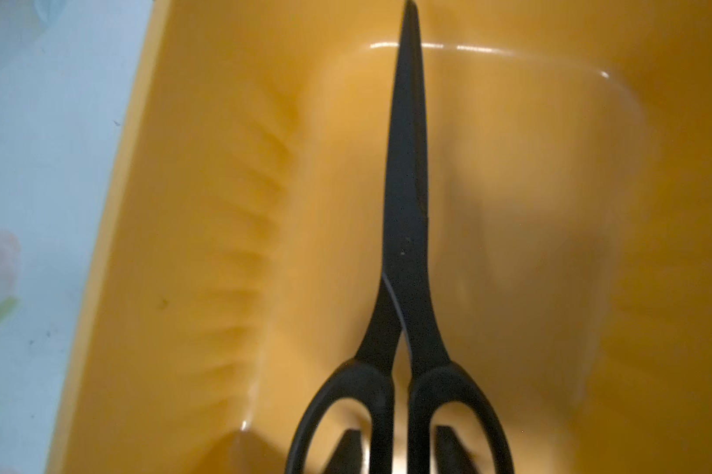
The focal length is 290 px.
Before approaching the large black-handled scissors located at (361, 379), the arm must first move 0.3 inches left and 0.8 inches up.
